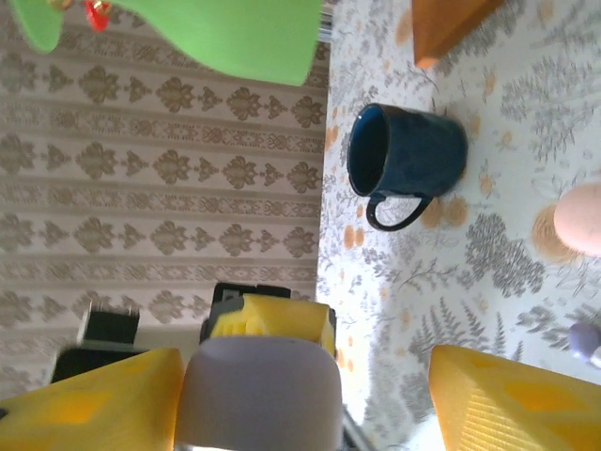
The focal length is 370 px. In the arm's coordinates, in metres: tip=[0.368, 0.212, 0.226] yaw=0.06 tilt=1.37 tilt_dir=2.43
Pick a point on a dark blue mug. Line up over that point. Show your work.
Dark blue mug: at (406, 154)
Spot straight below the gripper: (307, 365)
Gap right in the image ≈ -0.152 m, ignoring height (the point only appears right of the landing spot because of the viewpoint)
Gap up in the image ≈ 0.158 m
Image right, in the arm's axes = (cos(yaw), sin(yaw)) = (cos(0.06), sin(0.06)) = (0.998, 0.060)
Image up, in the arm's axes = (-sin(yaw), cos(yaw)) = (-0.060, 0.998)
Move = gap right × image right + gap up × image up = -0.152 × (0.998, 0.060) + 0.158 × (-0.060, 0.998) = (-0.161, 0.149) m
Target = tip + move = (0.368, 0.212) + (-0.161, 0.149) = (0.207, 0.361) m
Distance to move = √((-0.161)² + 0.149²) = 0.219 m
Lined up to begin with (within 0.02 m)? 0.219 ≥ 0.02, so no
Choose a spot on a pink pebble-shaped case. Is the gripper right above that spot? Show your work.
Pink pebble-shaped case: at (578, 207)
Spot straight below the gripper: (307, 365)
Gap right in the image ≈ -0.052 m, ignoring height (the point only appears right of the landing spot because of the viewpoint)
Gap up in the image ≈ 0.077 m
Image right, in the arm's axes = (cos(yaw), sin(yaw)) = (cos(0.06), sin(0.06)) = (0.998, 0.060)
Image up, in the arm's axes = (-sin(yaw), cos(yaw)) = (-0.060, 0.998)
Move = gap right × image right + gap up × image up = -0.052 × (0.998, 0.060) + 0.077 × (-0.060, 0.998) = (-0.057, 0.074) m
Target = tip + move = (0.368, 0.212) + (-0.057, 0.074) = (0.311, 0.286) m
Distance to move = √((-0.057)² + 0.074²) = 0.093 m
Lined up (within 0.02 m)? 0.093 ≥ 0.02, so no
